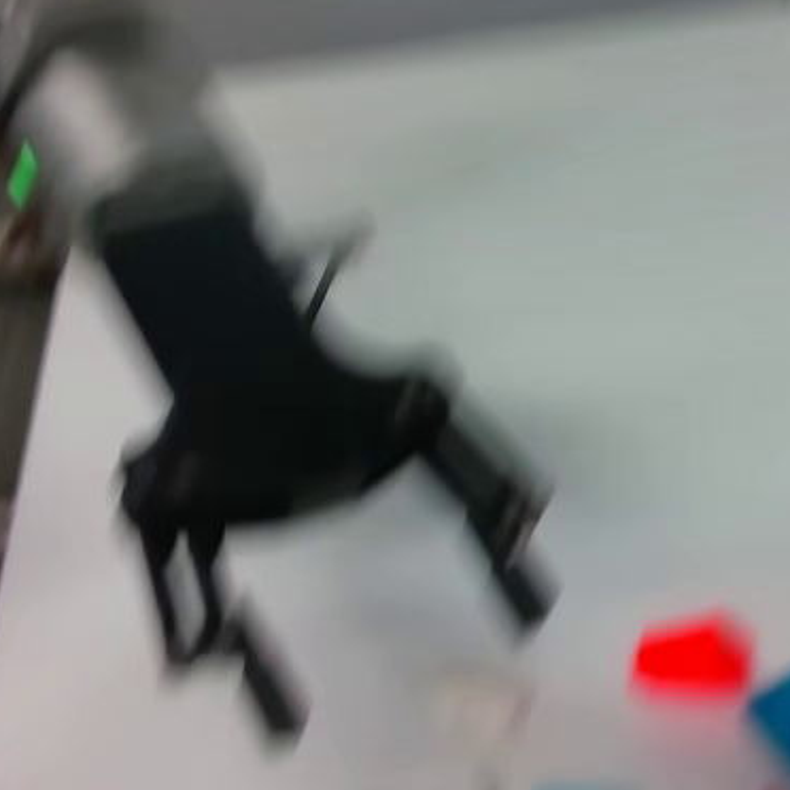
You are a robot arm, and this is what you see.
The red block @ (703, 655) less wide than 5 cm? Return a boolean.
true
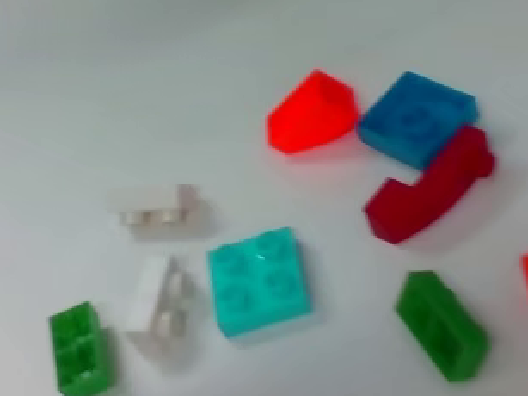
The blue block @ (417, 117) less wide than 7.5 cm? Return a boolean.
true
